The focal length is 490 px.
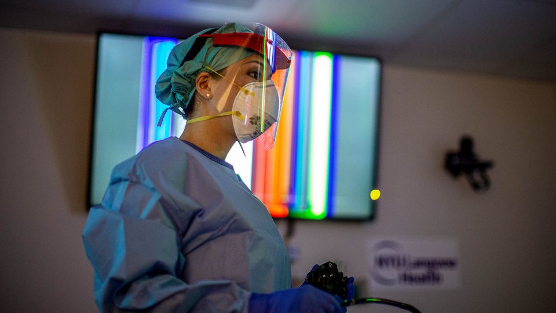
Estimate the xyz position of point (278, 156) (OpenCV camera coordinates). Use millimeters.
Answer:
(1, 1, 2303)

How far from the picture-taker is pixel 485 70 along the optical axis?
2775mm

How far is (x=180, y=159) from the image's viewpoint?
1.05 metres

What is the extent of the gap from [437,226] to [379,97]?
2.64 ft

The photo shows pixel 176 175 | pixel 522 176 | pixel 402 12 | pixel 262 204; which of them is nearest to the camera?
pixel 176 175

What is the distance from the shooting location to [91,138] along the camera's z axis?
83.8 inches

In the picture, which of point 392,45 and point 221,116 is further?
point 392,45

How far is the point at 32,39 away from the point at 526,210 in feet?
9.07

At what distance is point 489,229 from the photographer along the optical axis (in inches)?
109

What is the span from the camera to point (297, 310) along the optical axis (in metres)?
0.88

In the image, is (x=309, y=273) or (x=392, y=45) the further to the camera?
(x=392, y=45)

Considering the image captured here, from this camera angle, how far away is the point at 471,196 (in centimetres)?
277

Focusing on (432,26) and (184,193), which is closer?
(184,193)

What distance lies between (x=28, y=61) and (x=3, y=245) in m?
0.82

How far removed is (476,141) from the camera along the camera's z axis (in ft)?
9.23

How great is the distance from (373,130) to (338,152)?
0.72 feet

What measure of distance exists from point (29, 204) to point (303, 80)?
1355 mm

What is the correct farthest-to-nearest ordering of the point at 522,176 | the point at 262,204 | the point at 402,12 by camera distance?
the point at 522,176 > the point at 402,12 > the point at 262,204

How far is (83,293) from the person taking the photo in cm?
218

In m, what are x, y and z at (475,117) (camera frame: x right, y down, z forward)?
(1.13, -0.22, 2.82)

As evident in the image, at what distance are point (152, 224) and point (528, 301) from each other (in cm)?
258

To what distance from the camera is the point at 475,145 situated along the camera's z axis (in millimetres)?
2809

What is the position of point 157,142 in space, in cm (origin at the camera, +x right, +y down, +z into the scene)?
(-27, -3, 109)
